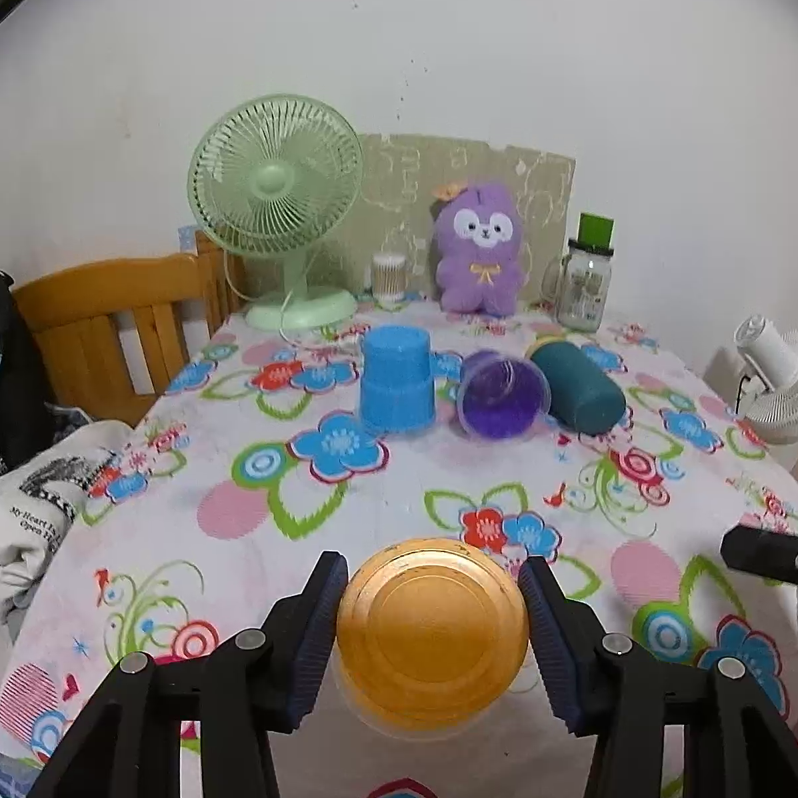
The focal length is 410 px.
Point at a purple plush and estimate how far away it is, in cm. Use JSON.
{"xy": [479, 229], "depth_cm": 55.1}
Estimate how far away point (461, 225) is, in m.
0.553
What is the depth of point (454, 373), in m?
0.448
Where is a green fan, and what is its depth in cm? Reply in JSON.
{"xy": [275, 175], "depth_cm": 36.2}
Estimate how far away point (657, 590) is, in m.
0.233
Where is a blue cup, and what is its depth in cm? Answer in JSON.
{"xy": [397, 397], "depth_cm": 32.3}
